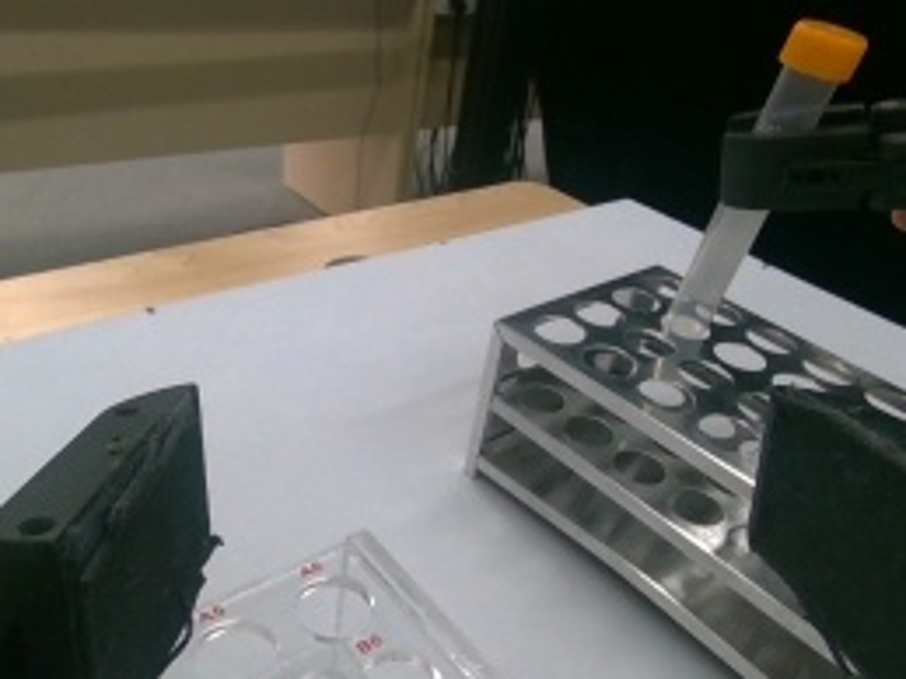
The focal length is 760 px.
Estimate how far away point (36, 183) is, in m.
2.170
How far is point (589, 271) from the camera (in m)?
0.489
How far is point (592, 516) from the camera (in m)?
0.273
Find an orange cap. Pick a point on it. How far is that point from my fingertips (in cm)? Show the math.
Where the fingertips would meet: pixel (469, 433), depth ≈ 11.2 cm
Orange cap: pixel (820, 54), depth ≈ 21.5 cm
Ahead = object depth - fingertip depth = 21.5 - 11.2 = 10.3 cm
Right of the fingertips ≈ 10.9 cm
Down from the fingertips ≈ -10.6 cm
Total distance = √(ahead² + right² + down²) = √(10.3² + 10.9² + (-10.6)²) = 18.4 cm
